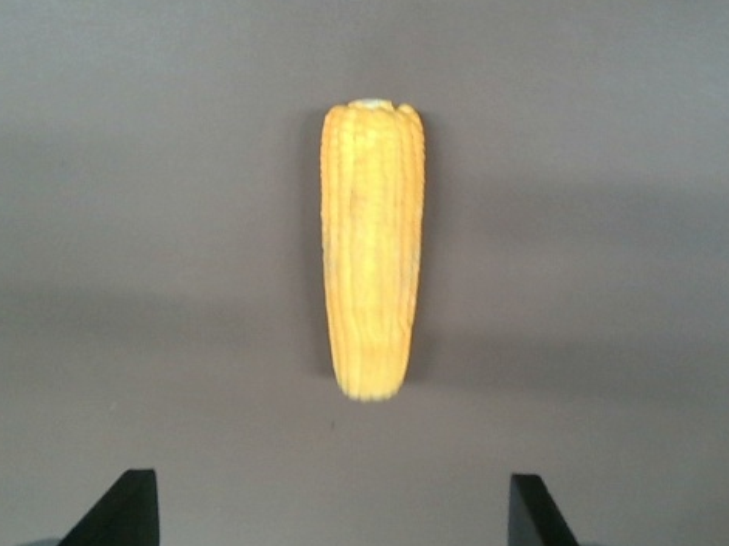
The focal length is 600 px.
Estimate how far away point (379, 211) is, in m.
0.282
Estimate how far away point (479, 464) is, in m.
0.373
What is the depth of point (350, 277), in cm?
29.2
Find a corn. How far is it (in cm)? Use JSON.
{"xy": [372, 155], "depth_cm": 27.6}
